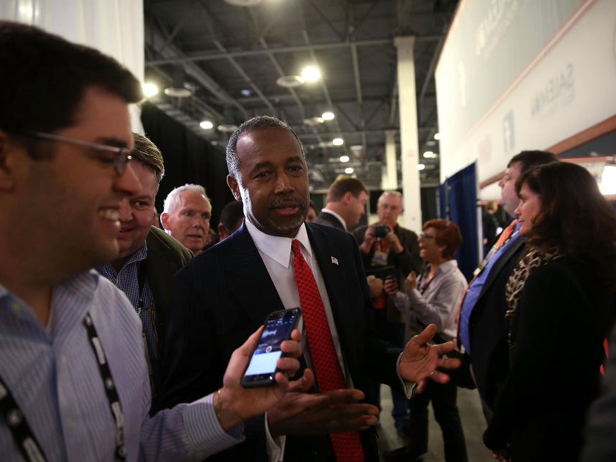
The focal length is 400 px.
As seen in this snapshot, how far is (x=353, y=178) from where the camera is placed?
13.1 feet

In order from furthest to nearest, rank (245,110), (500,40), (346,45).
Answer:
(245,110) > (346,45) > (500,40)

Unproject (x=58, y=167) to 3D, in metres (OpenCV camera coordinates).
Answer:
(-0.45, -0.11, 0.73)

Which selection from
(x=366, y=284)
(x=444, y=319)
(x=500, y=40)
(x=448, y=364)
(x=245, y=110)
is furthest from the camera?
(x=245, y=110)

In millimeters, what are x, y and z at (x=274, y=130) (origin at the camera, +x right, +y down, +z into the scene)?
(-125, -380, 1514)

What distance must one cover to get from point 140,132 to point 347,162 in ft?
71.0

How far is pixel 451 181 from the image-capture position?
7027 mm

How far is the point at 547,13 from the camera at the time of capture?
10.5ft

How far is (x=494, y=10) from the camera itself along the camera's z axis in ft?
14.0

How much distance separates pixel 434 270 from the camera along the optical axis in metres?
3.29

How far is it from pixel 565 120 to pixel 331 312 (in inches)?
109

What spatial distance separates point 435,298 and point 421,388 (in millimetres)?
1770

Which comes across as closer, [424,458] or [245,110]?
[424,458]

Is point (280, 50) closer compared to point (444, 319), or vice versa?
point (444, 319)

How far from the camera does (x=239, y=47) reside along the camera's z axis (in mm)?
9394

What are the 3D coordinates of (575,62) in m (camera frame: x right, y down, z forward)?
(1.94, -1.22, 2.88)

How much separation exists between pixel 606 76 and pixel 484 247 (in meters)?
4.61

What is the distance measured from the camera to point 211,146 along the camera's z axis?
21.9 feet

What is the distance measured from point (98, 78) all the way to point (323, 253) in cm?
100

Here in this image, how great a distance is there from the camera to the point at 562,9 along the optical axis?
9.87 ft

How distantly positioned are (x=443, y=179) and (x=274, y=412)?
867 cm

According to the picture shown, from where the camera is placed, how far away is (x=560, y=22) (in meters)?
3.06

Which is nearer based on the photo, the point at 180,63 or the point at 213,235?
the point at 213,235
